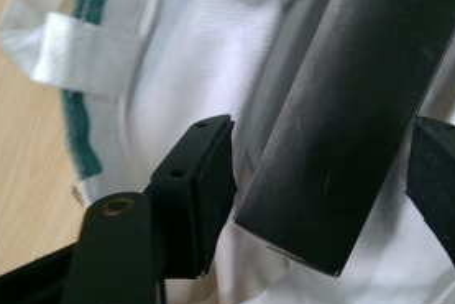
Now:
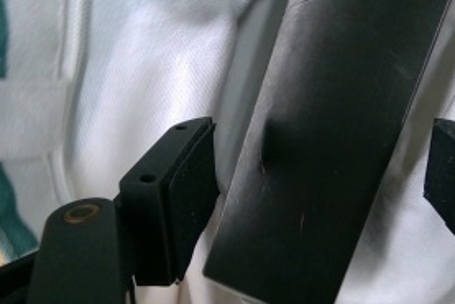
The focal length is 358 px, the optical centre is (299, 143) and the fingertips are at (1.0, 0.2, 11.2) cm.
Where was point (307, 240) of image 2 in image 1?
[331, 195]
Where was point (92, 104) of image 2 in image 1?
[154, 64]
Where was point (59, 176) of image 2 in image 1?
[120, 121]
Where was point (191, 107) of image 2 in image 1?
[237, 77]
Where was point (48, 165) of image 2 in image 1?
[113, 108]
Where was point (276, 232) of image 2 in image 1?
[303, 188]
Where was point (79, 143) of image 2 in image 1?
[138, 96]
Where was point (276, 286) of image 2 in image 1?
[300, 235]
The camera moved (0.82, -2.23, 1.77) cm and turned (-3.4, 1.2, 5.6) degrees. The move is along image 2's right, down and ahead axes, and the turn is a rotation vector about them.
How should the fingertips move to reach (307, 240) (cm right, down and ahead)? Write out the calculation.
Same point in image 1: (331, 195)
Lens distortion: small
Corrected for the turn = (331, 195) rotated by (3.4, -1.2, -5.6) degrees = (327, 170)
Disparity in y = 170 − 240 = -70 px
Pixels from centre = 170 − 143 = 27 px
Depth = (focal length × move down − pixels from centre × move ahead) ÷ disparity = (358 × (-2.23) − 27 × 1.77) ÷ (-70) = (-798.34 − 47.79) ÷ (-70) = -846.13 ÷ (-70) = 12.1 cm
Right of the camera = (x − centre x) × depth ÷ focal length = (307 − 299) × 12.1 ÷ 358 = 0.3 cm
Down from the camera = (y − centre y) × depth ÷ focal length = (240 − 143) × 12.1 ÷ 358 = 3.3 cm
From the fingertips = (right, down, depth) − fingertips = (0.3, 3.3, 12.1) − (1.0, 0.2, 11.2) = (-0.7, 3.1, 0.9) cm
Between the fingers? no
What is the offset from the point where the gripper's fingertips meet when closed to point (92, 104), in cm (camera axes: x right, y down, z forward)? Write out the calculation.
Same point in image 1: (154, 64)
Lens distortion: small
Corrected for the turn = (154, 64) rotated by (3.4, -1.2, -5.6) degrees = (135, 56)
Disparity in y = 56 − 104 = -48 px
Pixels from centre = 56 − 143 = -87 px
Depth = (focal length × move down − pixels from centre × move ahead) ÷ disparity = (358 × (-2.23) − (-87) × 1.77) ÷ (-48) = (-798.34 − (-153.99)) ÷ (-48) = -644.35 ÷ (-48) = 13.4 cm
Right of the camera = (x − centre x) × depth ÷ focal length = (92 − 299) × 13.4 ÷ 358 = -7.7 cm
Down from the camera = (y − centre y) × depth ÷ focal length = (104 − 143) × 13.4 ÷ 358 = -1.5 cm
From the fingertips = (right, down, depth) − fingertips = (-7.7, -1.5, 13.4) − (1.0, 0.2, 11.2) = (-8.7, -1.7, 2.2) cm
Between the fingers? no
